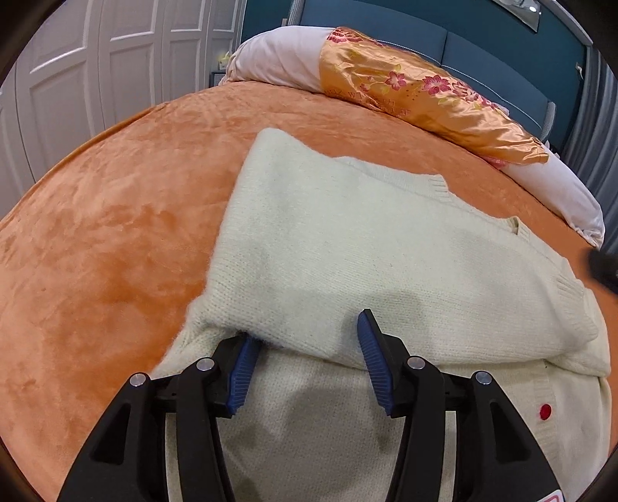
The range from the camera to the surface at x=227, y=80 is six hundred twenty-eight millimetres.
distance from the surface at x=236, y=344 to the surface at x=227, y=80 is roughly eight hundred eighty-five millimetres
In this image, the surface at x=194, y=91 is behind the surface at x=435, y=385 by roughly one thousand forty-three millimetres.
